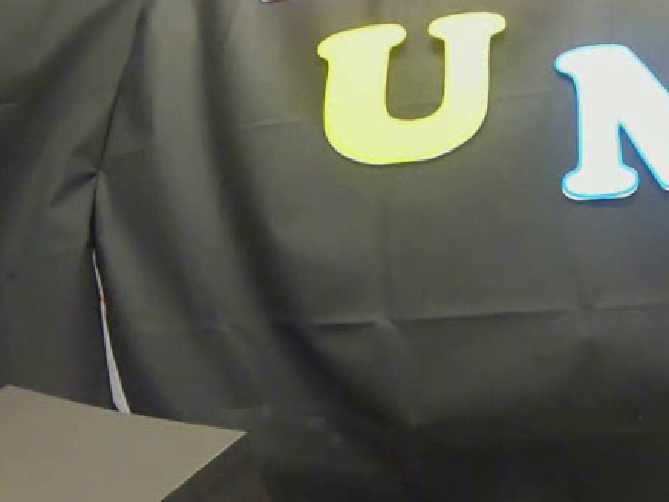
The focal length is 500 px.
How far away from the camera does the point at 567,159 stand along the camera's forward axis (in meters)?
0.679

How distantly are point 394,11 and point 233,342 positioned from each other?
2.355ft

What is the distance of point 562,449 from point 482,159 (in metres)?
0.525

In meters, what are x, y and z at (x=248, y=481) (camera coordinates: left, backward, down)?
(0.063, -0.267, 0.143)

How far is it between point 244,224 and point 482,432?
563 mm

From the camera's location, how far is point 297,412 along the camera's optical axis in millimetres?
841

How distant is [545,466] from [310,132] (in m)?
0.738

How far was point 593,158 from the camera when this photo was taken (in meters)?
0.659

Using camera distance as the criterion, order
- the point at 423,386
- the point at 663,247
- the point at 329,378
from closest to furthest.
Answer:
the point at 663,247 < the point at 423,386 < the point at 329,378

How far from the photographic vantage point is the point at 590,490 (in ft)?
1.997

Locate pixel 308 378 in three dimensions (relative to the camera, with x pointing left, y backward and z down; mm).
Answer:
(52, -835, 238)

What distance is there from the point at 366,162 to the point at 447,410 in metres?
0.468

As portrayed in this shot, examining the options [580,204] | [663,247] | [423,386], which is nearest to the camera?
[663,247]

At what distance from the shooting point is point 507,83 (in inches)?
29.21

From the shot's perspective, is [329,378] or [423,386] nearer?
[423,386]

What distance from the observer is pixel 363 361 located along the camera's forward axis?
30.78 inches

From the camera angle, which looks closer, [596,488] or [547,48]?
[596,488]

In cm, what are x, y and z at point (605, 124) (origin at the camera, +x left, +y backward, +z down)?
(-37.6, -65.3, -23.3)

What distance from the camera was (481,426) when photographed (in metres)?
0.689

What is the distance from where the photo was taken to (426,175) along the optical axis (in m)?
0.775

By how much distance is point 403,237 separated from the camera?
775 mm

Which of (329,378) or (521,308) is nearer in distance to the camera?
(521,308)

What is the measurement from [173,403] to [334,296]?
1.333ft
